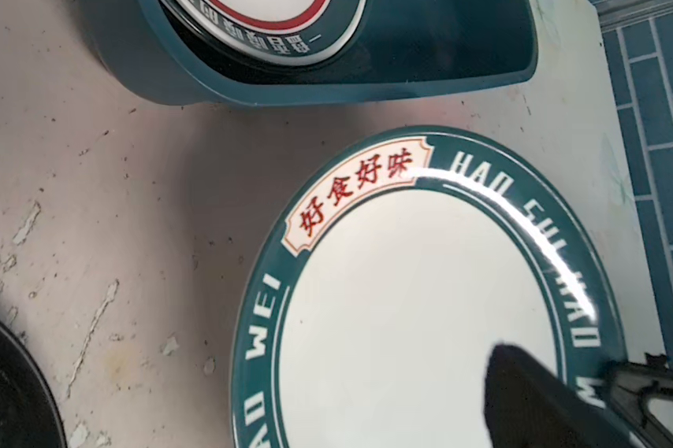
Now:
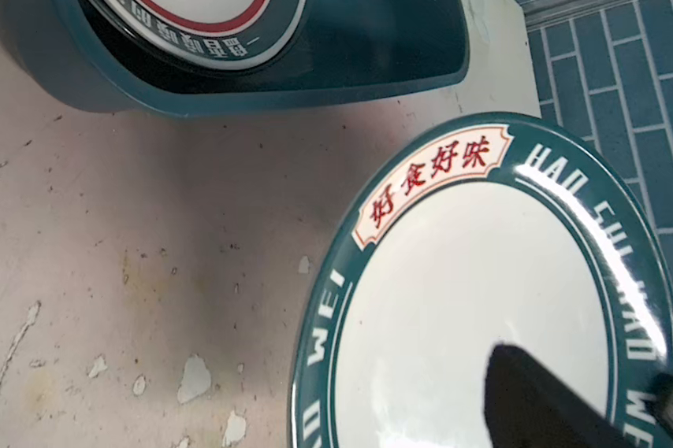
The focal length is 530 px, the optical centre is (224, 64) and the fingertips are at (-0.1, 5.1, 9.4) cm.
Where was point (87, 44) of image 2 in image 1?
[164, 34]
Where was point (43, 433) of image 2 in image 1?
[123, 403]
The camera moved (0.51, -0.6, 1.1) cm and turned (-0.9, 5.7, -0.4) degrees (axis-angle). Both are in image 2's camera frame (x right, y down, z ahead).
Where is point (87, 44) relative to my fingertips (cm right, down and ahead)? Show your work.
In image 1: (164, 34)
Lens distortion: small
With the camera's turn undone = (164, 34) rotated by (0.9, -5.7, 0.4) degrees = (110, 24)
Disparity in x = 110 - 87 = 23 px
Pixels from centre = 110 - 224 = -114 px
Depth = (focal length * move right - pixels from centre * move ahead) / disparity = (530 * 0.51 - (-114) * 1.1) / 23 = (270.3 - (-125.4)) / 23 = 395.7 / 23 = 17.2 cm
Right of the camera = (x - centre x) * depth / focal length = (87 - 224) * 17.2 / 530 = -4.4 cm
Down from the camera = (y - centre y) * depth / focal length = (44 - 64) * 17.2 / 530 = -0.6 cm
From the fingertips = (right, down, depth) - fingertips = (-4.4, -0.6, 17.2) - (-0.1, 5.1, 9.4) = (-4.3, -5.7, 7.8) cm
Between the fingers? no
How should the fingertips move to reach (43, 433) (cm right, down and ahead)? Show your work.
In image 1: (123, 403)
Lens distortion: small
With the camera's turn undone = (123, 403) rotated by (0.9, -5.7, 0.4) degrees = (66, 399)
Disparity in y = 399 - 433 = -34 px
Pixels from centre = 399 - 64 = 335 px
Depth = (focal length * move down - pixels from centre * move ahead) / disparity = (530 * (-0.6) - 335 * 1.1) / (-34) = (-318 - 368.5) / (-34) = -686.5 / (-34) = 20.2 cm
Right of the camera: about -6.9 cm
Down from the camera: about 13.1 cm
From the fingertips = (right, down, depth) - fingertips = (-6.9, 13.1, 20.2) - (-0.1, 5.1, 9.4) = (-6.8, 8.0, 10.8) cm
Between the fingers? no
